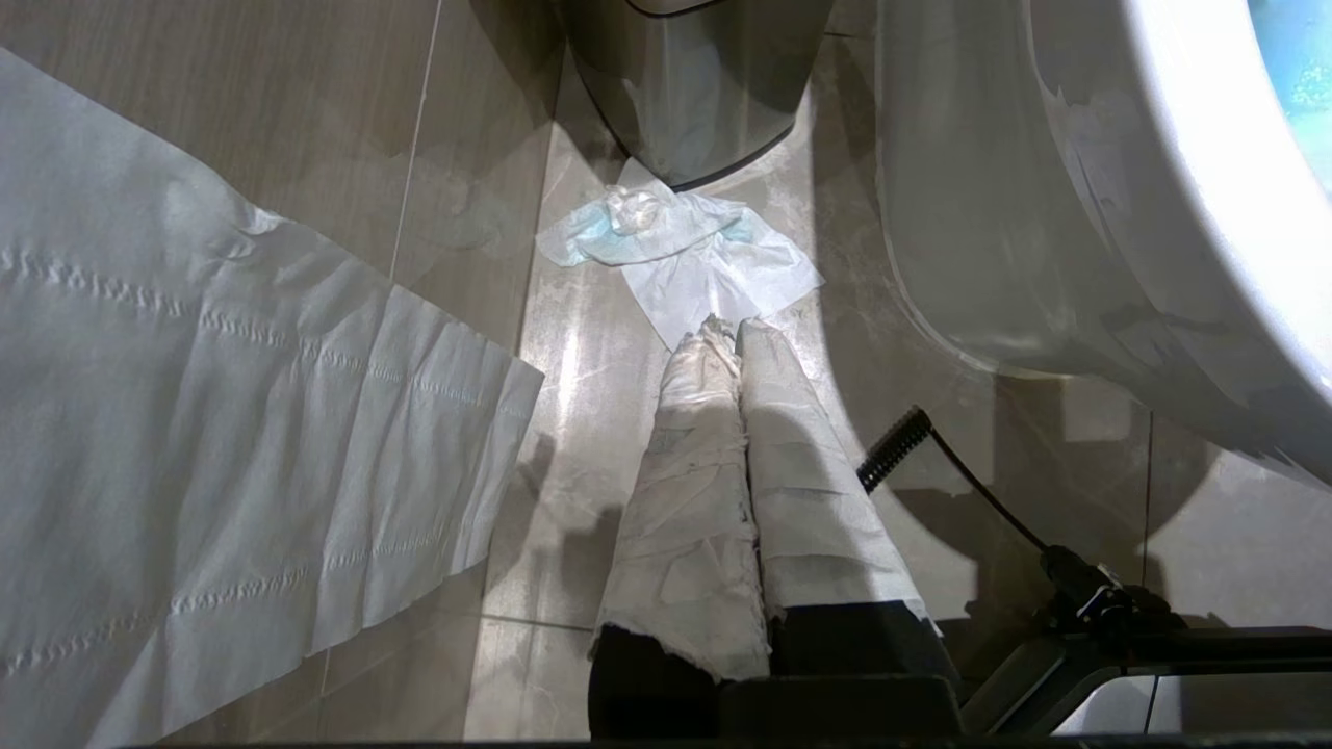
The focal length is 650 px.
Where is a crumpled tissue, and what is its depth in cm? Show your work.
Location: (675, 251)
Endpoints: (599, 198), (767, 318)
Size in the image = sqrt((767 - 599)**2 + (318 - 198)**2) = 206 px
Actual size ~ 20.8 cm
Depth = focal length * actual size / size in the image = 650 * 20.8 / 206 = 65.6 cm
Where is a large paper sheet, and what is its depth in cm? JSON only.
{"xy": [208, 438], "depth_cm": 12.5}
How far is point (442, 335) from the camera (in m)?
0.221
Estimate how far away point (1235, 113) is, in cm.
23.3
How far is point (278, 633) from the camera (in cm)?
15.8
